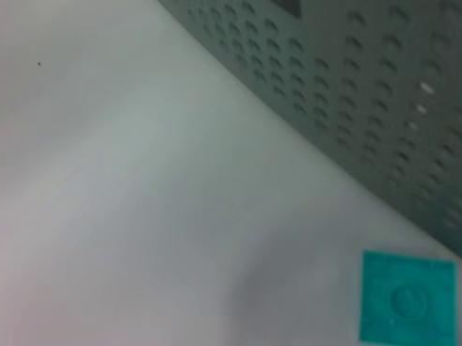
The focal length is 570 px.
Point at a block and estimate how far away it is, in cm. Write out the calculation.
Location: (407, 298)
Edge pixels: (361, 297), (457, 301)
Span in pixels = √((457 − 361)² + (301 − 297)²) = 96 px
Actual span ≈ 3.1 cm
Distance = focal length × actual span ÷ span in pixels = 570 × 3.1 ÷ 96 = 18.4 cm
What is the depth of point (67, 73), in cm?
27.4
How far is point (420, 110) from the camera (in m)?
0.14
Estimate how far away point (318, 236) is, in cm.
22.1
